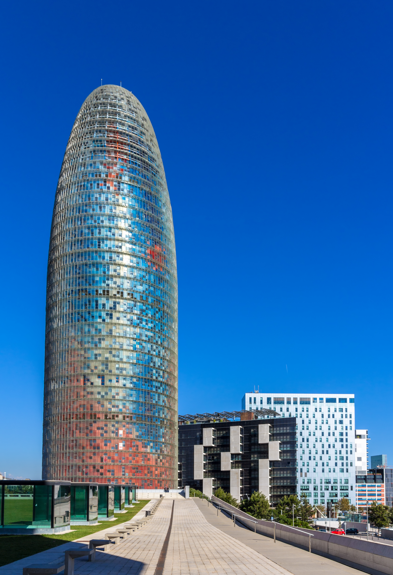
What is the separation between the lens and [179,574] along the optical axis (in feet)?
67.6

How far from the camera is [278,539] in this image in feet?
115

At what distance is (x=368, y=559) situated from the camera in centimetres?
2170

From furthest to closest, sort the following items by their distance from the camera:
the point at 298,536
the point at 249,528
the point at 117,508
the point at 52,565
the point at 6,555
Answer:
the point at 117,508 → the point at 249,528 → the point at 298,536 → the point at 6,555 → the point at 52,565

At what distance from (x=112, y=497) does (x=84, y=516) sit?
13.0 m

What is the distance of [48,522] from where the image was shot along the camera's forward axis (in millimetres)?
36000

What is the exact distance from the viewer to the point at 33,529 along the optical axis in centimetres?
3566

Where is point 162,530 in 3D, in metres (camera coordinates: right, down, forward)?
(-2.61, 18.53, 43.44)

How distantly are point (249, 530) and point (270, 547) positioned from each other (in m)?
16.6

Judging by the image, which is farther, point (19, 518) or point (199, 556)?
point (19, 518)

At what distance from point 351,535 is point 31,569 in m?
73.0

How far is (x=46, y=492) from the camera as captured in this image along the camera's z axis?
36.7 metres

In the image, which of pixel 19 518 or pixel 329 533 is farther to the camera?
pixel 19 518

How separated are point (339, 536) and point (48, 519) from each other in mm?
19401

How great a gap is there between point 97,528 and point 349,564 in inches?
877

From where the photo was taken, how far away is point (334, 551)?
83.2 ft

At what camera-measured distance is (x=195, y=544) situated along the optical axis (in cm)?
3200

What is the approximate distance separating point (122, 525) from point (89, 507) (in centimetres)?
288

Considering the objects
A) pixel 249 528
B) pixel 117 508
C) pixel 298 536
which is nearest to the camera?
pixel 298 536

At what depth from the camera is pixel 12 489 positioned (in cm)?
3591

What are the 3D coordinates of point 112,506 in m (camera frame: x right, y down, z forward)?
(-8.01, 20.90, 54.41)

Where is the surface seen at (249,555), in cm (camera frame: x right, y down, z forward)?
(244, 1240, 2638)

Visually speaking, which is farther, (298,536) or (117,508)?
(117,508)
